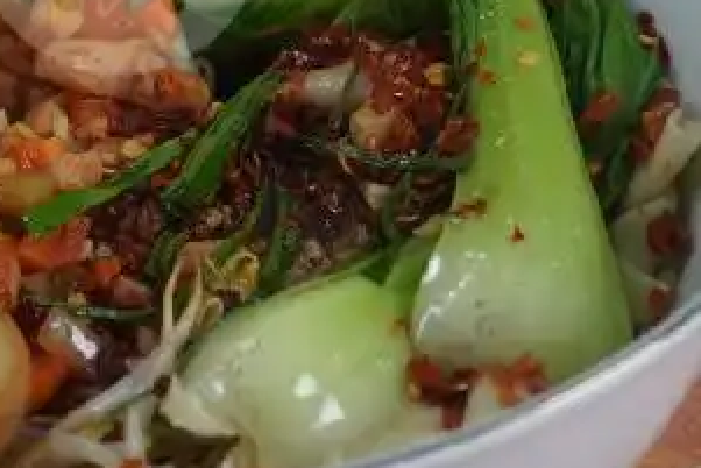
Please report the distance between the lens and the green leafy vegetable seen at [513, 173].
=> ~570mm.
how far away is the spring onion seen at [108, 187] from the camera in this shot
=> ~591mm.
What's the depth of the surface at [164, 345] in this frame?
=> ~556mm.
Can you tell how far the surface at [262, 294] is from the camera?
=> ~565mm.
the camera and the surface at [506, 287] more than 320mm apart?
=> Yes.
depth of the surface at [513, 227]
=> ~560mm.
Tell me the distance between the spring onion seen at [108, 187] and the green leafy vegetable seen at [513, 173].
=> ~74mm.
